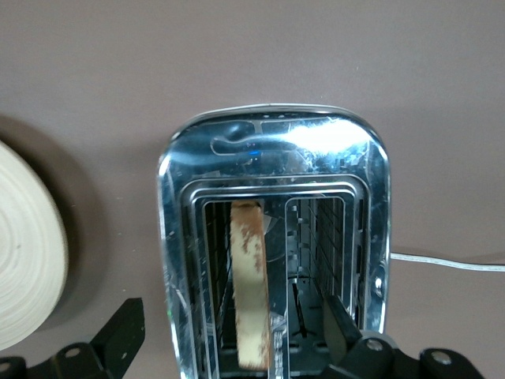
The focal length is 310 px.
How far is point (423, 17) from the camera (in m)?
0.329
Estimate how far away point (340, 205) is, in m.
0.207
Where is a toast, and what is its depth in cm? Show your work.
Pixel: (250, 284)
Endpoints: (233, 286), (267, 284)
Apparent span = √((267 − 233)² + (286 − 284)²) = 34 px
Physical span ≈ 2.1 cm
Distance from the camera = focal length × physical span / apparent span = 310 × 2.1 / 34 = 19.1 cm
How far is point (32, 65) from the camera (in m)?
0.348
